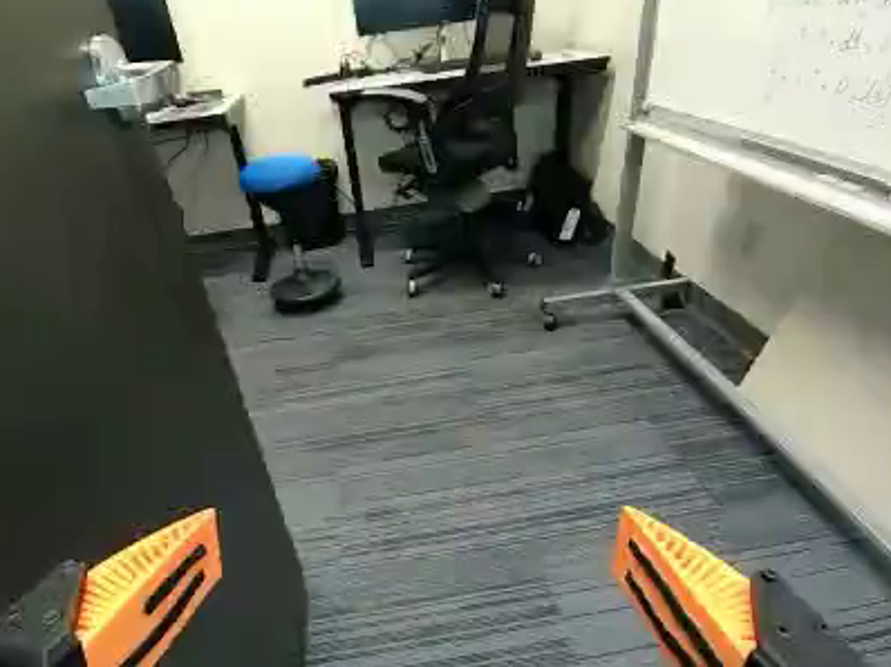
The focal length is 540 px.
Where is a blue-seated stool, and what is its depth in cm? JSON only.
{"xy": [296, 184], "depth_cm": 205.0}
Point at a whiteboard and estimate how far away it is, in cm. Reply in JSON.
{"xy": [883, 5], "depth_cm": 84.2}
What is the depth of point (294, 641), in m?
1.012
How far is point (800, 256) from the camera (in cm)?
146.5
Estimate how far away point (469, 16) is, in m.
2.378
